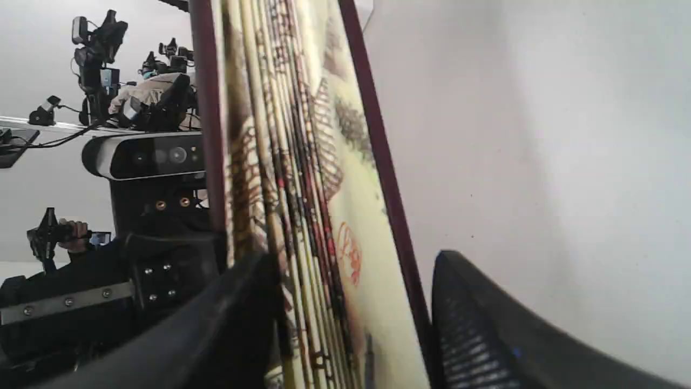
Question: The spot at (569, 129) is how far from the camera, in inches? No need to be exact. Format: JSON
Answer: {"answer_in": 10}

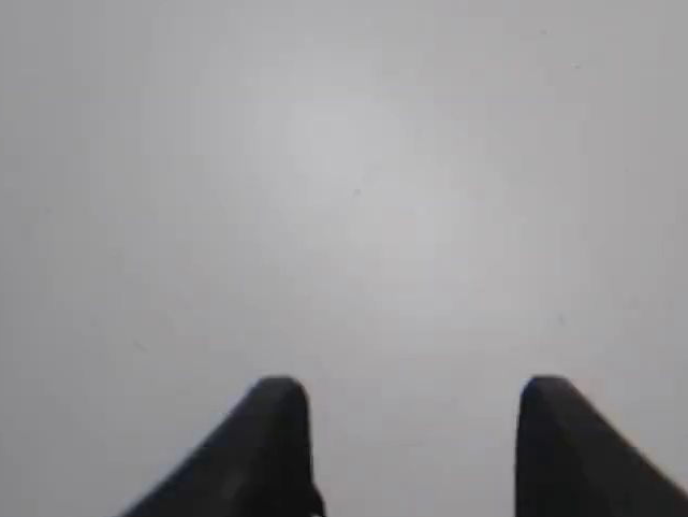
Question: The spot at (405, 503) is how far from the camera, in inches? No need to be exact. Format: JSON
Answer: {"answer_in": 9}

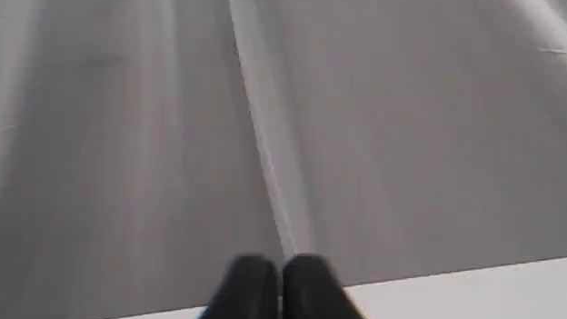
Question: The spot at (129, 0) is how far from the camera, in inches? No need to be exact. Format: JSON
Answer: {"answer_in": 36}

